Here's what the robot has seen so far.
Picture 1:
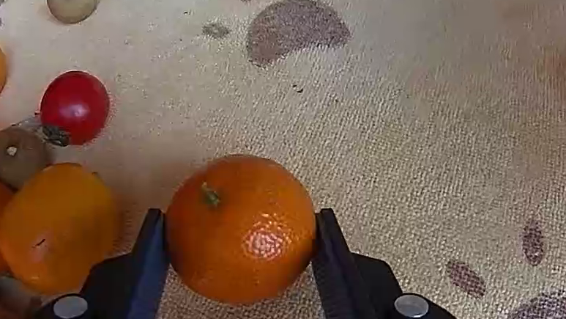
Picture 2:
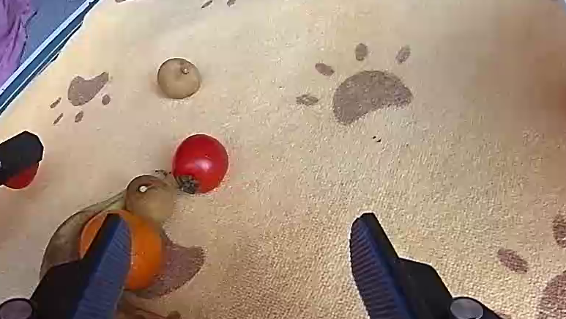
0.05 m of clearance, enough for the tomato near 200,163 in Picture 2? Yes.
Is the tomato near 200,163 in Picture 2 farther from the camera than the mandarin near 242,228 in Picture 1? Yes.
